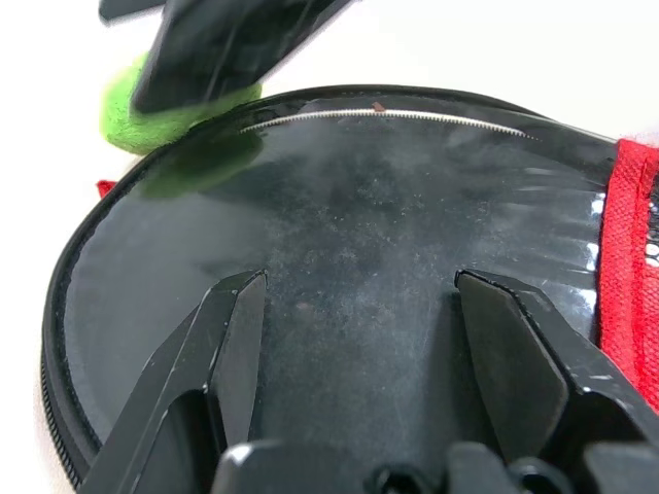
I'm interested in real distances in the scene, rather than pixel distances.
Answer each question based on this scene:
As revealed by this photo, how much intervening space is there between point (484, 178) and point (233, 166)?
0.300ft

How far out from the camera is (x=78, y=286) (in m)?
0.118

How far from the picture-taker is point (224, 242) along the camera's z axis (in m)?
0.129

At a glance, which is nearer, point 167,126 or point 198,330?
point 198,330

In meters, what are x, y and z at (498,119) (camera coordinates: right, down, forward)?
(0.065, -0.050, 0.157)

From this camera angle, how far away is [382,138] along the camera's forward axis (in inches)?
6.18

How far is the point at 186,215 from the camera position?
0.139 m

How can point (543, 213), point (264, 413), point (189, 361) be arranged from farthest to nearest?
point (543, 213)
point (264, 413)
point (189, 361)

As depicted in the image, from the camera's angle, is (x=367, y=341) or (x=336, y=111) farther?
(x=336, y=111)

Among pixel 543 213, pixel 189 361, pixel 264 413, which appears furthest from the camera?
pixel 543 213

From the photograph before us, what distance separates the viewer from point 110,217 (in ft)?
0.461

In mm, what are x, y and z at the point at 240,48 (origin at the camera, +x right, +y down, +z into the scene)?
(-26, -58, 118)

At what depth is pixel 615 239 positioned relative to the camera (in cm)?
11.3

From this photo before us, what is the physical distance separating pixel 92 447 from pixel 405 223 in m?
0.101

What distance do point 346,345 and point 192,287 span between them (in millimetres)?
48

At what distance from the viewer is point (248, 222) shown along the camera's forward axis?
135 mm

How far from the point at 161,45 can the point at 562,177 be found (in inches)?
5.13

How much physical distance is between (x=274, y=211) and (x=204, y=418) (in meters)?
0.087

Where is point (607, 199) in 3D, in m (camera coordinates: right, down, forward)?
(0.086, -0.015, 0.125)

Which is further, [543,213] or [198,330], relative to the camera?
[543,213]

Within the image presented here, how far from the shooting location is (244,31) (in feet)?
0.371

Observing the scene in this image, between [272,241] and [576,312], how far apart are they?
0.086m

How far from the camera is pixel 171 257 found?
0.126 meters
